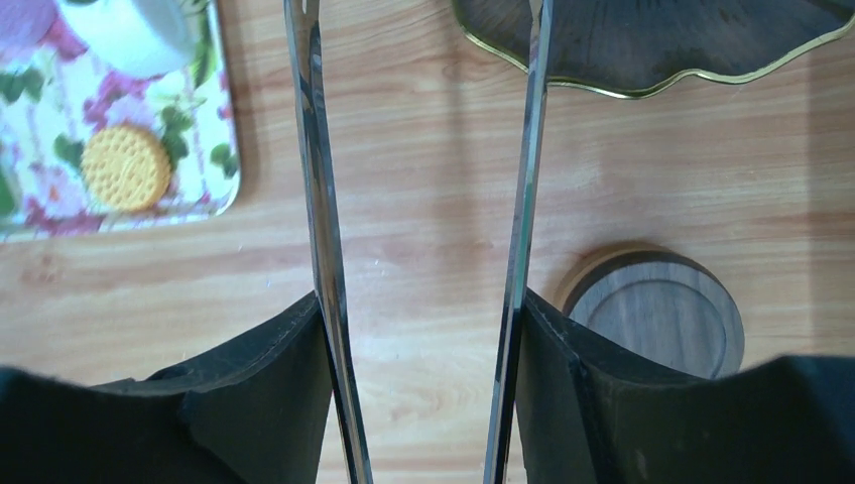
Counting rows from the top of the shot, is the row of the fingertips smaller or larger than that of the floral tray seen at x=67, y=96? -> larger
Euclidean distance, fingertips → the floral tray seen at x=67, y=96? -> ~247 millimetres
